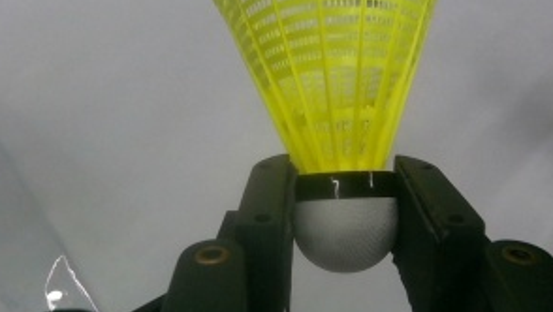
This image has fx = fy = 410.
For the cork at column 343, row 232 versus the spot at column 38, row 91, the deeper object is the spot at column 38, row 91.
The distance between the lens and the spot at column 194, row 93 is 31.4 centimeters.
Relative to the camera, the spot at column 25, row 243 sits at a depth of 25.5 centimeters.
